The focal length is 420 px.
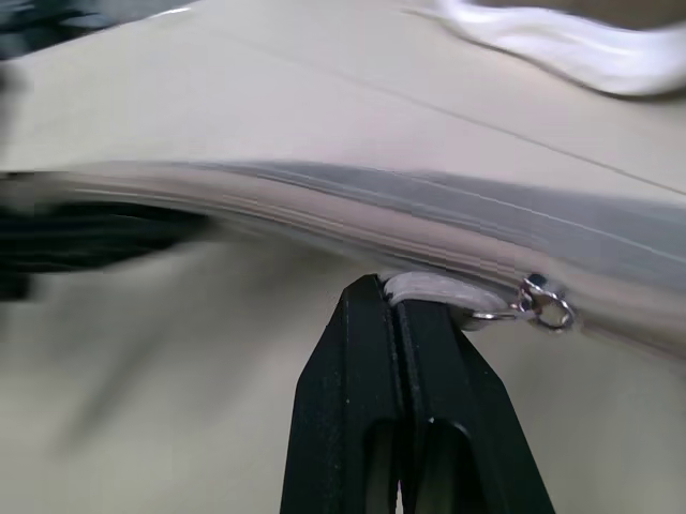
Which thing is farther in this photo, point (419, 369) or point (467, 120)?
point (467, 120)

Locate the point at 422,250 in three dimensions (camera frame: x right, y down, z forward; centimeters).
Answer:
(1.7, -0.1, 8.4)

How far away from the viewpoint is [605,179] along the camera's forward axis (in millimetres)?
211

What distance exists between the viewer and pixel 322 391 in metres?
0.062

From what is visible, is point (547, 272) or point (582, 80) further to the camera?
point (582, 80)

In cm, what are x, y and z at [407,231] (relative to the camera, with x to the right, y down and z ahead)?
(1.4, -0.5, 8.5)

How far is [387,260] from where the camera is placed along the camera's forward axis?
0.285 feet

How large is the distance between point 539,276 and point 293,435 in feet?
0.169

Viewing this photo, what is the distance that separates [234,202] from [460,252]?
0.167 feet

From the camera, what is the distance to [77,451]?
14.1 centimetres

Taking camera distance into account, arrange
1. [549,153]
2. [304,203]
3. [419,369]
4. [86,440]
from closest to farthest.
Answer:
[419,369], [304,203], [86,440], [549,153]

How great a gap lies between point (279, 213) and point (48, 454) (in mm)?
126

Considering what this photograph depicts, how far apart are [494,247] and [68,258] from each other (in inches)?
4.56

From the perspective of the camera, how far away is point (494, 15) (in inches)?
13.85

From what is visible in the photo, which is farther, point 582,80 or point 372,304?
point 582,80

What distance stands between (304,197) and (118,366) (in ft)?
0.365

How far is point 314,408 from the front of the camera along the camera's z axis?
6.0 centimetres

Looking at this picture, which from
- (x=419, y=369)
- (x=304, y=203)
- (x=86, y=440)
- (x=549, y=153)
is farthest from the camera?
(x=549, y=153)

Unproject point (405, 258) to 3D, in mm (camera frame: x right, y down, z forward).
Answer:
(14, 1, 85)

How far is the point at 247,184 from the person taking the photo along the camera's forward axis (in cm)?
10.0

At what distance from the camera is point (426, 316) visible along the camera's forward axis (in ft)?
0.231

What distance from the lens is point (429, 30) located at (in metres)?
0.399
